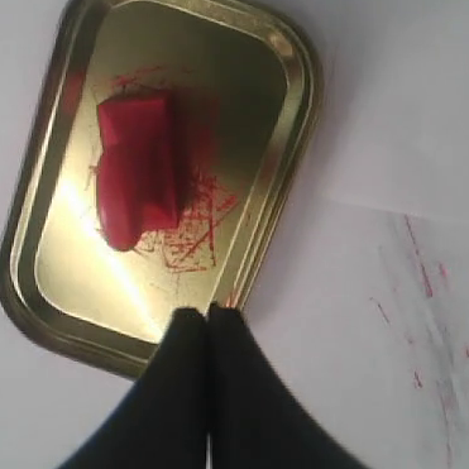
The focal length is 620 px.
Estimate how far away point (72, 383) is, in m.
0.23
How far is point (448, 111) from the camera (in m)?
0.20
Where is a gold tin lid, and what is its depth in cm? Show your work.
Location: (142, 27)
Endpoints: (31, 135), (277, 217)
Size in pixels = sqrt((277 - 31)^2 + (217 - 135)^2) = 259 px
True size ≈ 8.7 cm
Depth = focal length * true size / size in pixels = 620 * 8.7 / 259 = 20.8 cm
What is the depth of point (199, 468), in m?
0.07
